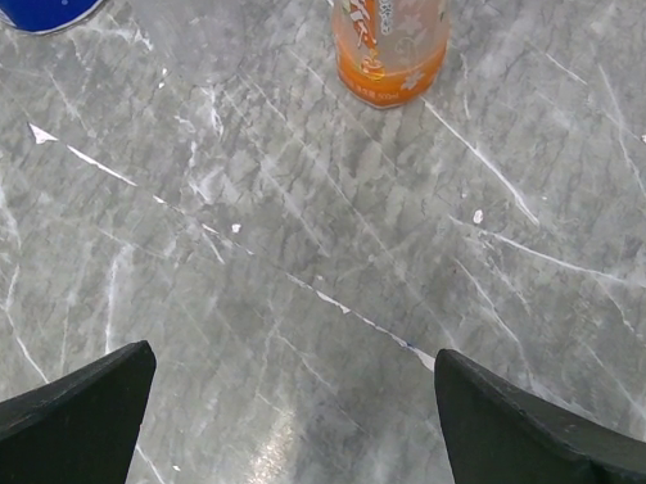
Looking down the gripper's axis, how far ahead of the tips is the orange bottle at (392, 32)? 7.0 inches
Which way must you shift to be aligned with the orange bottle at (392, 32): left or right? Right
